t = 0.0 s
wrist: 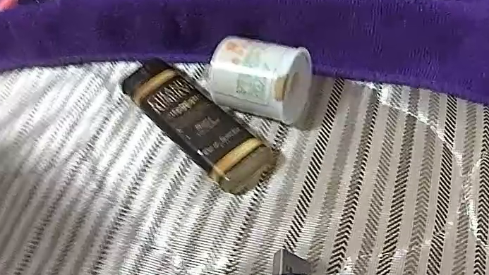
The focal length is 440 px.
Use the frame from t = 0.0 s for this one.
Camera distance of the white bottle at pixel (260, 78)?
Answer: 15.0 cm
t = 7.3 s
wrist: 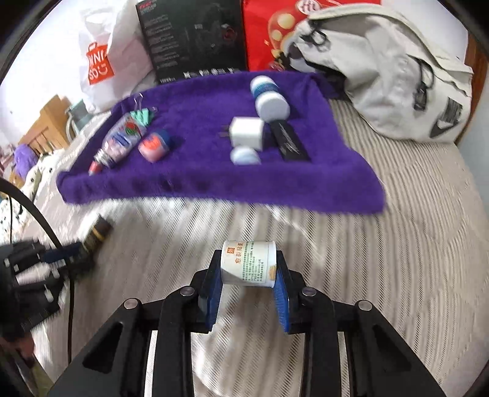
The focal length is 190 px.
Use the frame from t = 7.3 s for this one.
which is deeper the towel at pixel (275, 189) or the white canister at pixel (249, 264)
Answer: the towel
